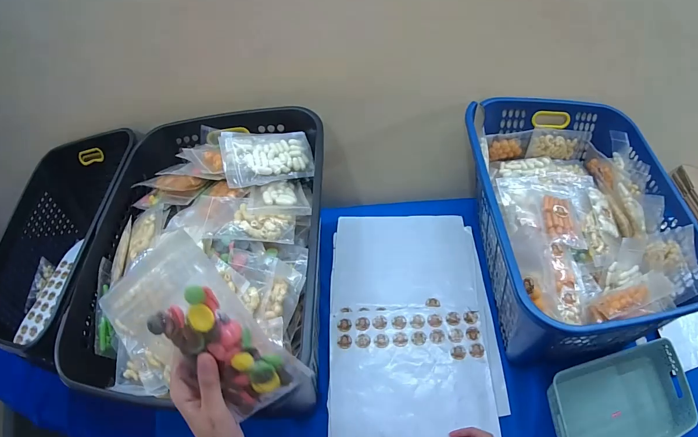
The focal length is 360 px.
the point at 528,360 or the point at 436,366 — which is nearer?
the point at 528,360

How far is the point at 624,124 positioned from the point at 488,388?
0.695 m

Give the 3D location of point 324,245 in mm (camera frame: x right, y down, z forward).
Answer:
(-63, 68, 906)

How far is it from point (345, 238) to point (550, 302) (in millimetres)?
544

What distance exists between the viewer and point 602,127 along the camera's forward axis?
705 mm

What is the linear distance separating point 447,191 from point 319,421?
618 mm

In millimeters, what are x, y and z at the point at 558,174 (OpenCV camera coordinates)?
(469, -104, 703)

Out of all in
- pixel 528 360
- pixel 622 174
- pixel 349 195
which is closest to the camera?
pixel 528 360

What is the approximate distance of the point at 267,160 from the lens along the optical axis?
61.1 centimetres

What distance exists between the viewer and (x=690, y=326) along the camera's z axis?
59.4 cm

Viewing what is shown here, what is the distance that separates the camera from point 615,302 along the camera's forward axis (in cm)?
47.0

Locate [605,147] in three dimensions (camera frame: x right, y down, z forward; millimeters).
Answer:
(634, -190, 716)

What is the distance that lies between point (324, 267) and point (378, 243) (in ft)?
0.478

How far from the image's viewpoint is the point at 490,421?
22.11 inches

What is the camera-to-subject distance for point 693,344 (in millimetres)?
556

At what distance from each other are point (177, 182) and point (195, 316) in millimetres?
446

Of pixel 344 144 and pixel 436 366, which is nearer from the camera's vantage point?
pixel 436 366

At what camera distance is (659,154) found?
150.2cm

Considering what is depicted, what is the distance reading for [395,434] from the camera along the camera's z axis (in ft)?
1.910

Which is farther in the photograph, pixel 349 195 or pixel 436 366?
pixel 349 195

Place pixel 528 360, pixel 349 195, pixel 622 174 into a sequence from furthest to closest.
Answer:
1. pixel 349 195
2. pixel 622 174
3. pixel 528 360

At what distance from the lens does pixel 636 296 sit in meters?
0.452

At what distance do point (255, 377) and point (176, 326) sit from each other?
0.257 feet
